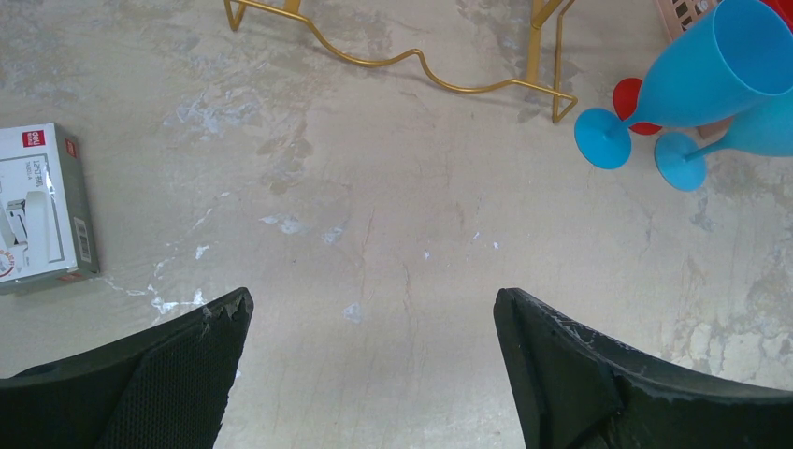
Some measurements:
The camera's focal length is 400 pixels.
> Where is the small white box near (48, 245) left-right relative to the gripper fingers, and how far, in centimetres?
Left by 23.2 cm.
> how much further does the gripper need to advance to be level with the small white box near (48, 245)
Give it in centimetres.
9.1 cm.
